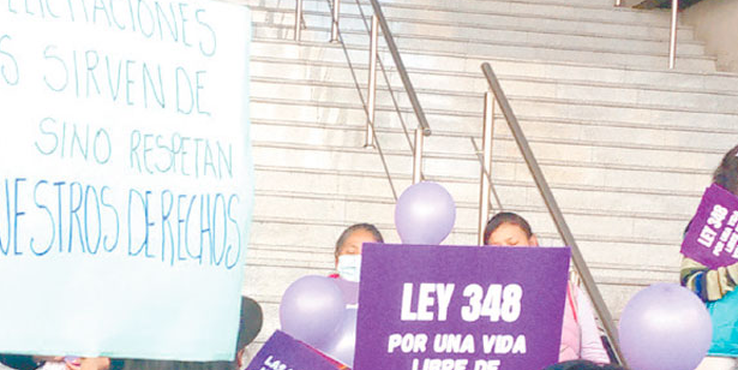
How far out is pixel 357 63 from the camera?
10226mm

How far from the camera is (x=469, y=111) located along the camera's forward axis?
9630mm

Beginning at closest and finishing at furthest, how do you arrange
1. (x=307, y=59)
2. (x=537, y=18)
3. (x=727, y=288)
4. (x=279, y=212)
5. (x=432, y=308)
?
(x=432, y=308) → (x=727, y=288) → (x=279, y=212) → (x=307, y=59) → (x=537, y=18)

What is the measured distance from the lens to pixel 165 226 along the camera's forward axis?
10.1 ft

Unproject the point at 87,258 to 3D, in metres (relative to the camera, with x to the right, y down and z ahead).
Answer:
(-0.58, 0.15, 2.91)

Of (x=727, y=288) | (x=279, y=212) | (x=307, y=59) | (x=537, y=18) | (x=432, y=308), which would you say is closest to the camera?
(x=432, y=308)

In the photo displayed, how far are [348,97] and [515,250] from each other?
6.77 metres

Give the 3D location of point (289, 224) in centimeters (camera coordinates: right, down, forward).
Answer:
(-44, 22, 794)

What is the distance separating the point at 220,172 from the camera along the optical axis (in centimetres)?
321

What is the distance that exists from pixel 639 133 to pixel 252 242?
2914 millimetres

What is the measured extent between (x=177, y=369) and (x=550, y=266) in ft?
3.06

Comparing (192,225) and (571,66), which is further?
(571,66)

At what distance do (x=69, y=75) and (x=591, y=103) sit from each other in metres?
7.15

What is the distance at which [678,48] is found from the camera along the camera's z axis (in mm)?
11989

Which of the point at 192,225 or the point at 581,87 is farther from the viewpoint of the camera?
the point at 581,87

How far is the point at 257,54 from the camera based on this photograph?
32.5ft

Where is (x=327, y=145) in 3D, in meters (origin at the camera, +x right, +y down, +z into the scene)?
(-0.26, -0.24, 8.97)

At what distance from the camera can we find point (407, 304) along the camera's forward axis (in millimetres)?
2933

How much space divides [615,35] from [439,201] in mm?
6771

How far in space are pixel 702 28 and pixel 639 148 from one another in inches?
143

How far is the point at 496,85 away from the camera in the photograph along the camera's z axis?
7.48 metres

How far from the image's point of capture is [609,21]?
1224cm

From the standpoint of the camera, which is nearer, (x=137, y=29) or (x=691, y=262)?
(x=137, y=29)
